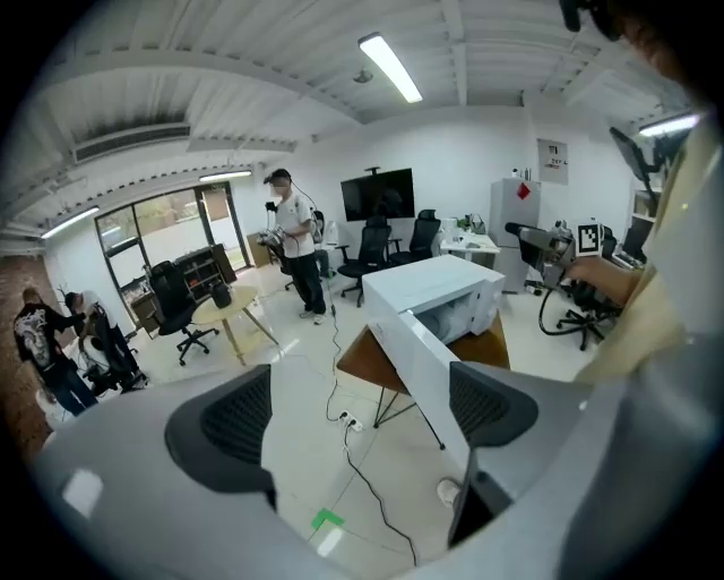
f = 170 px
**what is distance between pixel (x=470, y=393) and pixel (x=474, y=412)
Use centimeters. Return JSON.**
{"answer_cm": 0.8}

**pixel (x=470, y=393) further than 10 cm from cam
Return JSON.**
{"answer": false}

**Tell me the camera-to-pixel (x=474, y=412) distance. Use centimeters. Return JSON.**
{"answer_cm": 5.1}

